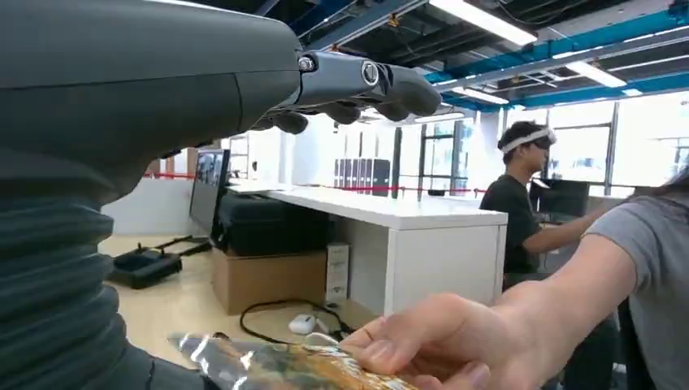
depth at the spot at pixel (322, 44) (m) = 4.1
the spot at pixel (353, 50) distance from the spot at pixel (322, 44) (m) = 0.4
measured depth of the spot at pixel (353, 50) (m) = 4.3
